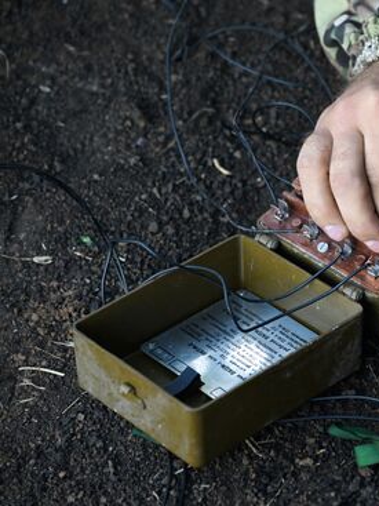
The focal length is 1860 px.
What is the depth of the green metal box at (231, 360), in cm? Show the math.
Edge pixels: (110, 409), (320, 280)
True size ≈ 17.4 cm
Apparent size = √((320 - 110)² + (409 - 280)²) = 246 px
Depth = focal length × true size / apparent size = 1860 × 17.4 / 246 = 131.6 cm
